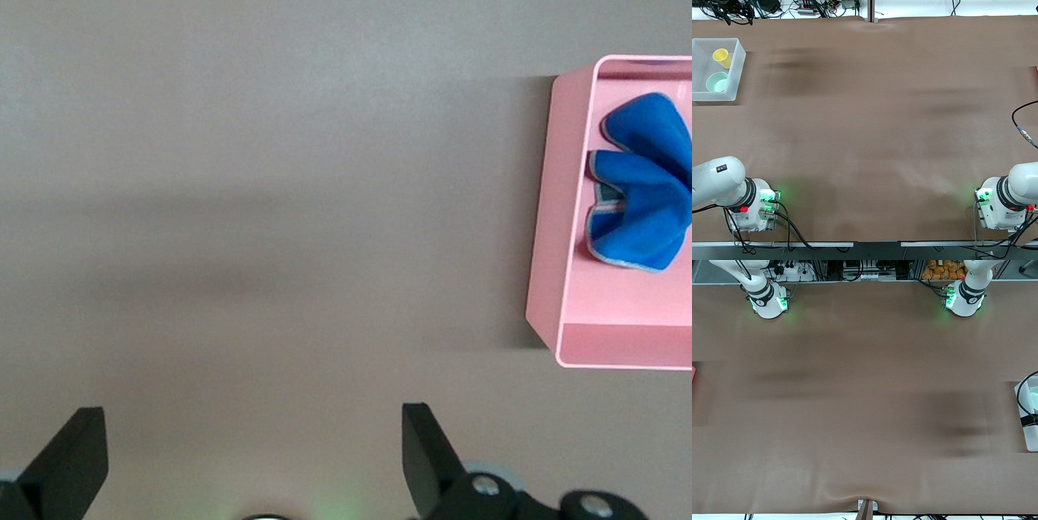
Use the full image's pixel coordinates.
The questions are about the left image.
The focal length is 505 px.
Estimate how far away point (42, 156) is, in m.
0.612
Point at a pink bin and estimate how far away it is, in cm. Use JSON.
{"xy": [546, 240], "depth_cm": 57.4}
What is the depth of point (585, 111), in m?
0.493
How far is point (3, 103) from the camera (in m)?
0.600
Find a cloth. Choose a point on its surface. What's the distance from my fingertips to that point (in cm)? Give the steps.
Where the fingertips would meet: pixel (256, 412), depth ≈ 16.4 cm
Cloth: pixel (647, 197), depth ≈ 53.6 cm
Forward = object depth − fingertip depth = 53.6 − 16.4 = 37.2 cm
Right of the fingertips ≈ 39.6 cm
Down from the fingertips ≈ -9.3 cm
Straight-line distance = √(forward² + right² + down²) = √(37.2² + 39.6² + (-9.3)²) = 55.1 cm
